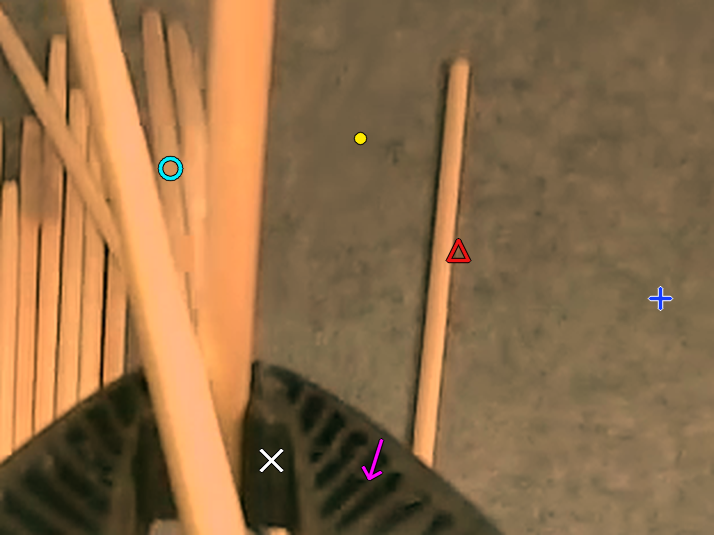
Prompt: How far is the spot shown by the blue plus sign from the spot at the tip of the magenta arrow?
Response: 8.5 inches.

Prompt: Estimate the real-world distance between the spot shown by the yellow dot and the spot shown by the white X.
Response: 7.4 inches.

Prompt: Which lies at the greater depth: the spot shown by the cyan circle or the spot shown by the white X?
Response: The spot shown by the cyan circle.

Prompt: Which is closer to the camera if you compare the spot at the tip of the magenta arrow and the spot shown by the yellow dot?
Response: The spot at the tip of the magenta arrow.

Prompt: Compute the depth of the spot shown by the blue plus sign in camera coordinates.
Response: 12.1 inches.

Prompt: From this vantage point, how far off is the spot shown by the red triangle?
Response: 11.8 inches.

